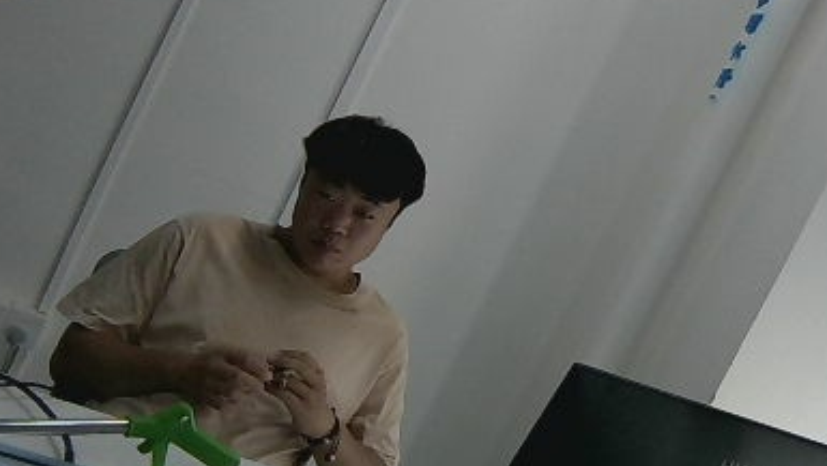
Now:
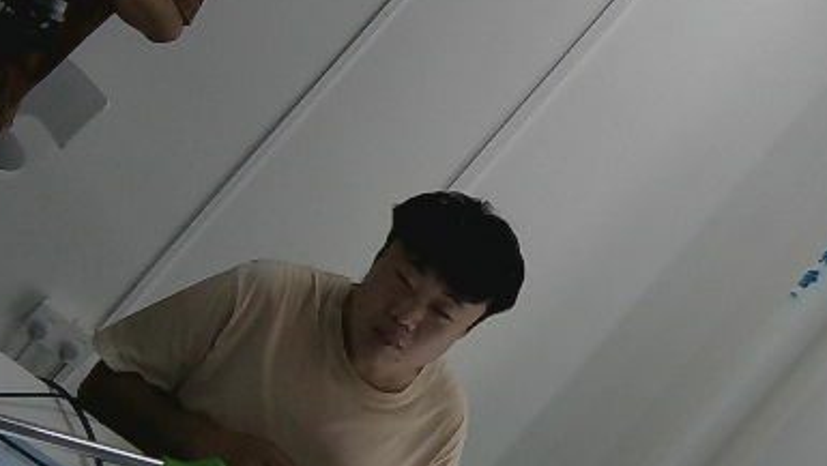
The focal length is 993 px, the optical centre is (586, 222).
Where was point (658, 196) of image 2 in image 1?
[558, 32]
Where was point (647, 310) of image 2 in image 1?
[576, 147]
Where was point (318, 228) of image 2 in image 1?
[228, 150]
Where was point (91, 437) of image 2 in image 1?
[50, 415]
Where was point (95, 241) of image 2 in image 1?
[5, 221]
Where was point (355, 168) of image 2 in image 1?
[246, 81]
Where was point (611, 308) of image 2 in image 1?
[540, 154]
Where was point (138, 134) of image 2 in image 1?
[11, 102]
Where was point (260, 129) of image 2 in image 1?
[137, 66]
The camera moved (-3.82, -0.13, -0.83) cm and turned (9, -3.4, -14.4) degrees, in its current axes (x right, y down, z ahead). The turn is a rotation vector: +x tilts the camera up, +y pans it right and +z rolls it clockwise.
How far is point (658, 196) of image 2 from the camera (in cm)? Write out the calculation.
In image 1: (558, 32)
Lens distortion: small
Corrected for the turn = (558, 32) rotated by (-9, 3.4, 14.4) degrees = (644, 195)
Shift in x = 644 - 658 = -14 px
Pixels from centre = 644 - 586 = 58 px
Depth = (focal length × move right - pixels from centre × move ahead) / shift = (993 × (-3.82) - 58 × (-0.83)) / (-14) = (-3793.26 - (-48.14)) / (-14) = -3745.12 / (-14) = 267.5 cm
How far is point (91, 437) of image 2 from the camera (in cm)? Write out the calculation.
In image 1: (50, 415)
Lens distortion: small
Corrected for the turn = (50, 415) rotated by (-9, 3.4, 14.4) degrees = (57, 437)
Shift in x = 57 - 91 = -34 px
Pixels from centre = 57 - 586 = -529 px
Depth = (focal length × move right - pixels from centre × move ahead) / shift = (993 × (-3.82) - (-529) × (-0.83)) / (-34) = (-3793.26 - 439.07) / (-34) = -4232.33 / (-34) = 124.5 cm
